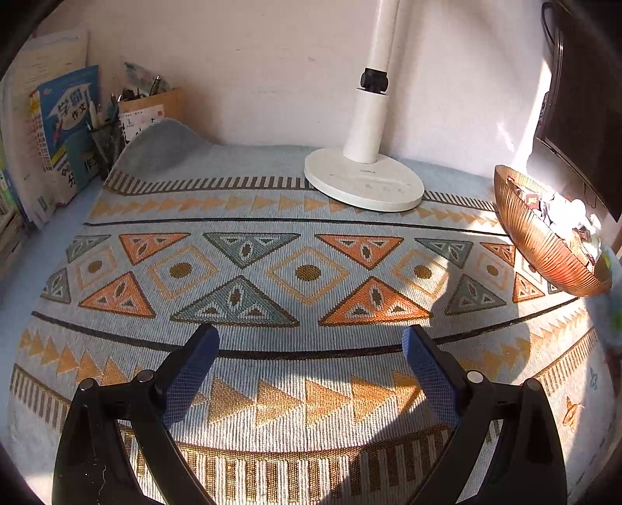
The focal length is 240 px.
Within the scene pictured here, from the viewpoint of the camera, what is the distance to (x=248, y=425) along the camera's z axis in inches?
3.91

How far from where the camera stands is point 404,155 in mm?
365

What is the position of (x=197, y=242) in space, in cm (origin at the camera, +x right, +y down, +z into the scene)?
(-9.4, -1.4, 18.8)

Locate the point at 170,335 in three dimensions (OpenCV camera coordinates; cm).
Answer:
(-8.8, 4.8, 12.8)

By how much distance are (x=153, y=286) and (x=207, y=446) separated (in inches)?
4.65

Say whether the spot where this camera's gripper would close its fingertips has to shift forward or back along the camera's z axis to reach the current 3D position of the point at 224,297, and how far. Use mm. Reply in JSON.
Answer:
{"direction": "forward", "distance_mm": 23}

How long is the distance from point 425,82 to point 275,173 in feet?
0.932

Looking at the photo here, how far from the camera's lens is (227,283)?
0.162 m

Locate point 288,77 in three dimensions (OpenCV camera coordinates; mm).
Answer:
(-29, -261, 269)

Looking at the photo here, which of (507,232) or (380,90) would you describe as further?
(507,232)

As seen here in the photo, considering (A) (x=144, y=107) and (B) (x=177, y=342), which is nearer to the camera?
(B) (x=177, y=342)

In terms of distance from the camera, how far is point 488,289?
180 mm

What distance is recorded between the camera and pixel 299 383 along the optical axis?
119 mm

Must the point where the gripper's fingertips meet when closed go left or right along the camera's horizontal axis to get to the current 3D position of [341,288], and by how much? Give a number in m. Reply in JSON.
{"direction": "right", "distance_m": 0.024}

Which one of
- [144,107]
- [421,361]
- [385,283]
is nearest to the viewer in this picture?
[421,361]

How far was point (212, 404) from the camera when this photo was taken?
0.104 m

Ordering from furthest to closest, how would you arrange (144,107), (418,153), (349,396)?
(418,153)
(144,107)
(349,396)

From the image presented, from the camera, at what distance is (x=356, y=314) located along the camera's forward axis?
155mm

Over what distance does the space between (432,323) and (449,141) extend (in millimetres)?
359

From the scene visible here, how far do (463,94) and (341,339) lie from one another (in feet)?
1.406

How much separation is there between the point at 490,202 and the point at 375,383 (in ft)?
1.224

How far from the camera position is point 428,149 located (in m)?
0.354

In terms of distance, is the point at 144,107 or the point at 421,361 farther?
the point at 144,107

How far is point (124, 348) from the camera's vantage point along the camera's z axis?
0.114 metres

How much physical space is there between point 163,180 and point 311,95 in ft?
0.792

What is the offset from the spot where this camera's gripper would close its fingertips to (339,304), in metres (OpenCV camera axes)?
(0.021, -0.004, 0.028)

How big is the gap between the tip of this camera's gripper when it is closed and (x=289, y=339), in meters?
0.019
